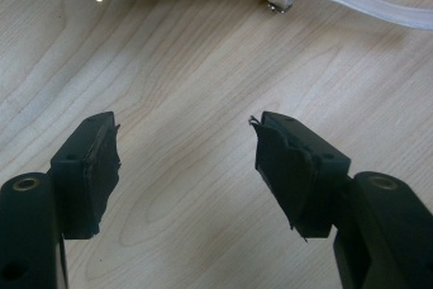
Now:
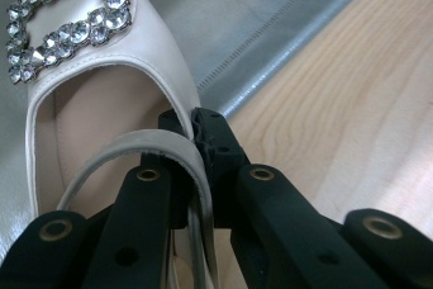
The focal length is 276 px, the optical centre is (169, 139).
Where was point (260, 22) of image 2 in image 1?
out of view
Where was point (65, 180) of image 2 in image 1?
out of view
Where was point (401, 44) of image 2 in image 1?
out of view
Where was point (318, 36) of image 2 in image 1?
out of view
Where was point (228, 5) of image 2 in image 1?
out of view
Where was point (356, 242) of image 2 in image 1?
on the gripper
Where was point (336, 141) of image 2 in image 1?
out of view
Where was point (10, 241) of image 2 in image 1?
out of view
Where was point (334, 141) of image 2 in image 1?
out of view
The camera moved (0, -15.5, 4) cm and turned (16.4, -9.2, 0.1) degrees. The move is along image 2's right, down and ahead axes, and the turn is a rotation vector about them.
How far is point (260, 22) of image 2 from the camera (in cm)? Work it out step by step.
In image 1: out of view, so can't triangulate
Depth ≈ 17.8 cm
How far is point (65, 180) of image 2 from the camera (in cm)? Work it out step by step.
In image 1: out of view, so can't triangulate
Depth ≈ 17.1 cm
